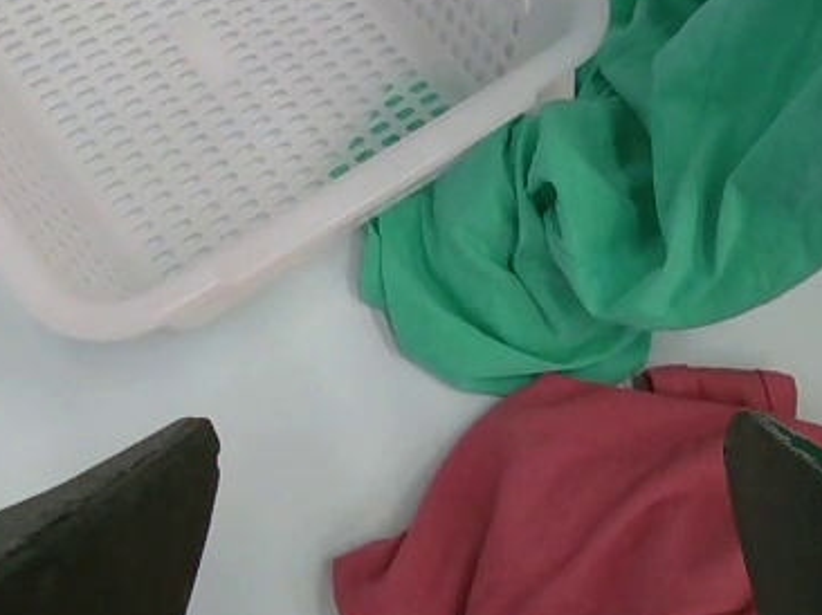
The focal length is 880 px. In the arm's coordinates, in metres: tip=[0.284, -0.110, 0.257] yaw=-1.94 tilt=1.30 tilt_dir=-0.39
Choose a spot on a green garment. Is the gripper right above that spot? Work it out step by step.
Green garment: pixel (764, 79)
Going straight down, the gripper lands at: (436, 597)
Offset right in the image ~ 0.115 m
Offset up in the image ~ 0.170 m
Image right, in the arm's axes = (cos(yaw), sin(yaw)) = (cos(-1.94), sin(-1.94)) = (-0.361, -0.933)
Image up, in the arm's axes = (-sin(yaw), cos(yaw)) = (0.933, -0.361)
Move = offset right * image right + offset up * image up = 0.115 * (-0.361, -0.933) + 0.170 * (0.933, -0.361) = (0.117, -0.169) m
New position = tip + move = (0.284, -0.110) + (0.117, -0.169) = (0.401, -0.279) m
Distance to move = sqrt(0.117**2 + (-0.169)**2) = 0.206 m
Lined up (within 0.02 m)? 0.206 >= 0.02, so no
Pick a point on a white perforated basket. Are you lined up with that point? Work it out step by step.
White perforated basket: pixel (573, 1)
Going straight down, the gripper lands at: (436, 597)
Offset right in the image ~ 0.053 m
Offset up in the image ~ 0.236 m
Image right, in the arm's axes = (cos(yaw), sin(yaw)) = (cos(-1.94), sin(-1.94)) = (-0.361, -0.933)
Image up, in the arm's axes = (-sin(yaw), cos(yaw)) = (0.933, -0.361)
Move = offset right * image right + offset up * image up = 0.053 * (-0.361, -0.933) + 0.236 * (0.933, -0.361) = (0.201, -0.135) m
New position = tip + move = (0.284, -0.110) + (0.201, -0.135) = (0.485, -0.245) m
Distance to move = sqrt(0.201**2 + (-0.135)**2) = 0.242 m
Lined up (within 0.02 m)? 0.242 >= 0.02, so no
